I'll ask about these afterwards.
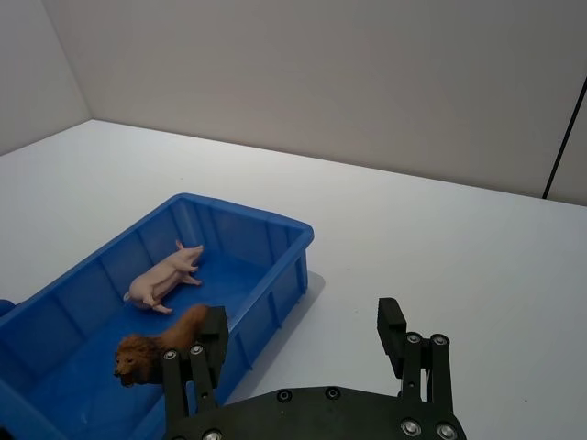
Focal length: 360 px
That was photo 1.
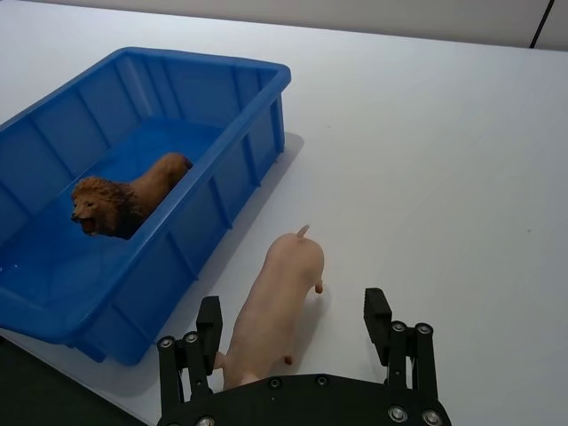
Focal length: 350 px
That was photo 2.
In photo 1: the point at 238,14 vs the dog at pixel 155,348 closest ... The dog at pixel 155,348
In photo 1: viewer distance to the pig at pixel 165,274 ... 36.6 cm
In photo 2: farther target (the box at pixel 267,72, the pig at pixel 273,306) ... The box
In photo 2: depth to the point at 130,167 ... 32.0 cm
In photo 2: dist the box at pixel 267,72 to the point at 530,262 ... 23.2 cm
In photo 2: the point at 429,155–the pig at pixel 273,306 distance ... 20.4 cm
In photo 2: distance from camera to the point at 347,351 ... 20.0 cm
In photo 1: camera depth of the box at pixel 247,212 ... 37.1 cm
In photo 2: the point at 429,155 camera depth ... 29.9 cm
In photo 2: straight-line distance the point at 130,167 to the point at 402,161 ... 24.3 cm
